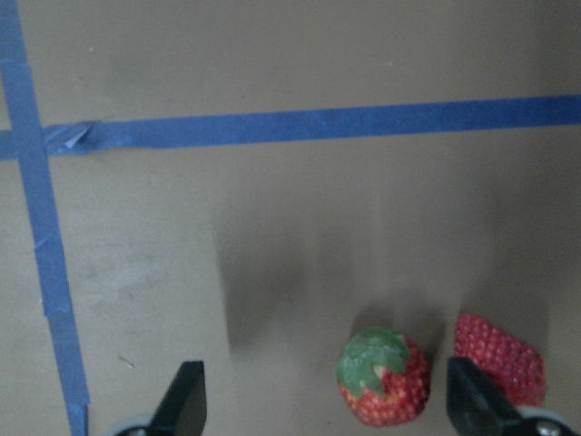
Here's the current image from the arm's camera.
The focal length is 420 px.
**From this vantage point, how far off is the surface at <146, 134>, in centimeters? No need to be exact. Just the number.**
14

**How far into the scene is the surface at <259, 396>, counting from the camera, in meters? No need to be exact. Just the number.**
0.17

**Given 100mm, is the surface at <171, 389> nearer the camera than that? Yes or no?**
No

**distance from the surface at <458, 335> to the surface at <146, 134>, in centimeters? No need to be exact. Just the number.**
13

